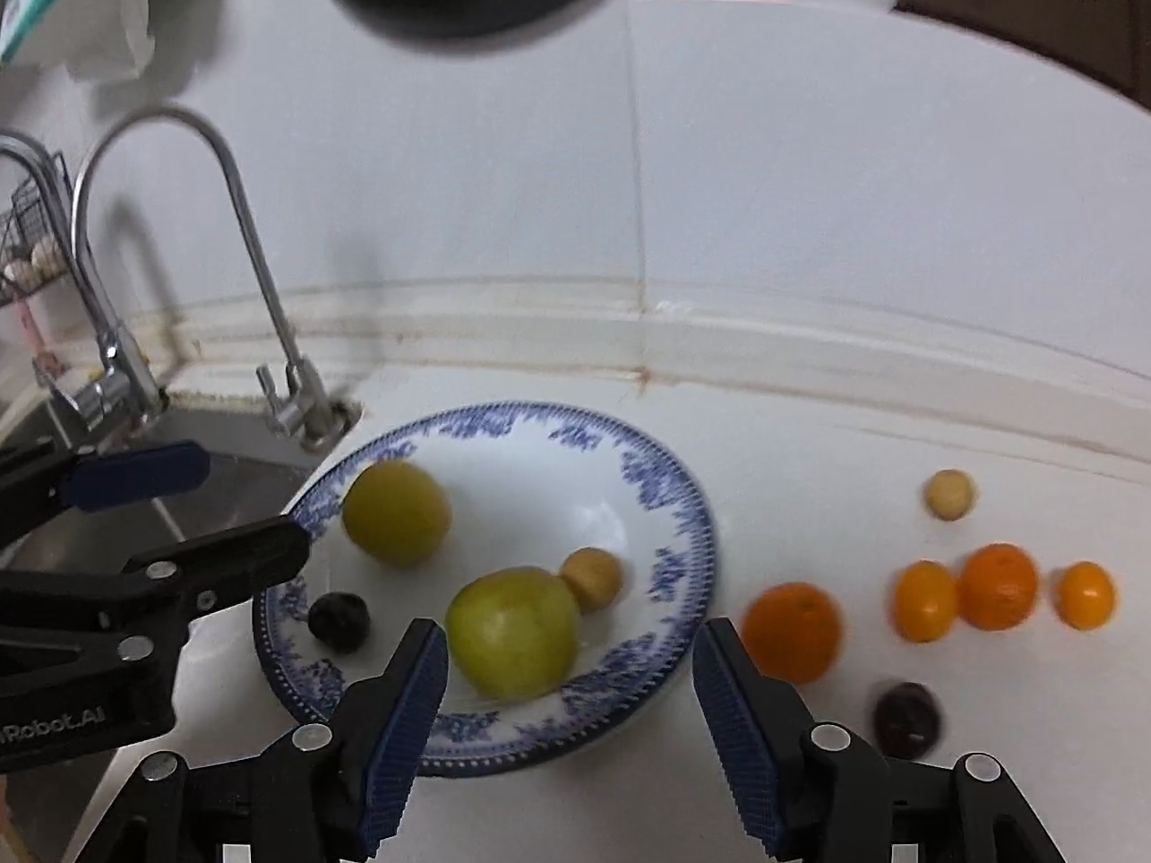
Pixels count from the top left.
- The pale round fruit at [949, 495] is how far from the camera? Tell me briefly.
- It's about 9.0 inches away.
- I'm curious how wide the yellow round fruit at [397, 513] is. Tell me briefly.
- 1.9 inches
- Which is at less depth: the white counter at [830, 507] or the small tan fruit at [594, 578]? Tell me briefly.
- The small tan fruit is closest.
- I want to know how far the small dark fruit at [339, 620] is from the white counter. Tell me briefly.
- Estimated: 9.3 inches.
